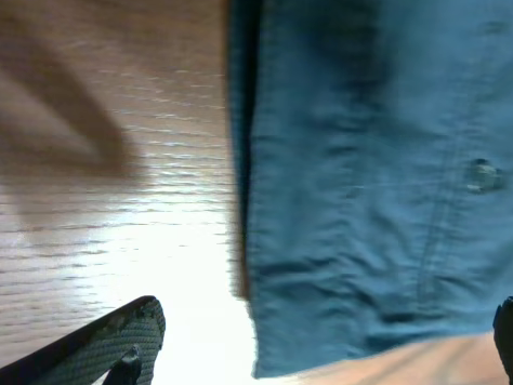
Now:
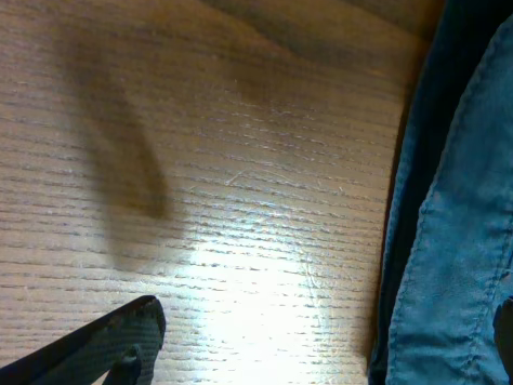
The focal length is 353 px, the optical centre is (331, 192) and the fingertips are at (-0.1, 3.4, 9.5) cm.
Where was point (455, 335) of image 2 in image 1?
[319, 258]
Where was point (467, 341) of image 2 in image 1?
[332, 261]
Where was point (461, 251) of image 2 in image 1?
[307, 174]
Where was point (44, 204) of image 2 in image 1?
out of view
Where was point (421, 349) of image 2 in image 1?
[286, 277]
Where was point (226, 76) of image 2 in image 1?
out of view
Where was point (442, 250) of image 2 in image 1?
[286, 175]
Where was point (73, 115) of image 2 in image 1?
out of view
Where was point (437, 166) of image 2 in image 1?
[258, 85]
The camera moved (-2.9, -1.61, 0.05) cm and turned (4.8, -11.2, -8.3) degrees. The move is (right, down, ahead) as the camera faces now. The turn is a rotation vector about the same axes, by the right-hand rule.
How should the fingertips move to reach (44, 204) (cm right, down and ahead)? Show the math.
Match in image 1: out of view, so can't triangulate
Depth by eye ≈ 10.4 cm
Right of the camera ≈ -8.6 cm
Down from the camera ≈ 0.4 cm
Offset = (right, down, depth) - fingertips = (-8.6, 0.4, 10.4) - (-0.1, 3.4, 9.5) = (-8.5, -3.0, 0.9) cm
If I closed now, would that point be between the fingertips? no
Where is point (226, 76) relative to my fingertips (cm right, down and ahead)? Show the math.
Match in image 1: out of view, so can't triangulate
Depth by eye ≈ 10.7 cm
Right of the camera = (x - centre x) * depth / focal length = (226 - 331) * 10.7 / 353 = -3.2 cm
Down from the camera = (y - centre y) * depth / focal length = (76 - 192) * 10.7 / 353 = -3.5 cm
Offset = (right, down, depth) - fingertips = (-3.2, -3.5, 10.7) - (-0.1, 3.4, 9.5) = (-3.1, -6.9, 1.2) cm
If I closed now, would that point be between the fingertips? no
